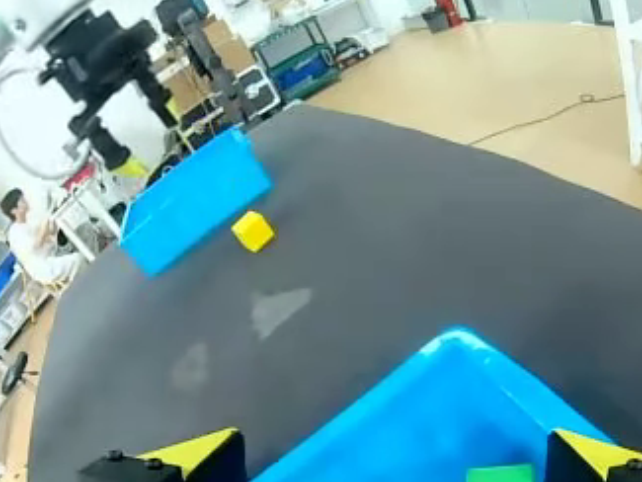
distance camera to the point at 145,348 - 44.4cm.
camera range to the point at 299,198 - 51.2cm.
estimated 3D distance, the point at 530,40 to the point at 145,348 - 320.5cm.
3D distance between the point at 263,449 and the point at 251,259 - 23.3cm.
the point at 348,210 z-depth - 43.4cm.
the point at 530,40 depth - 259.8cm.
the point at 251,259 depth value - 45.7cm.
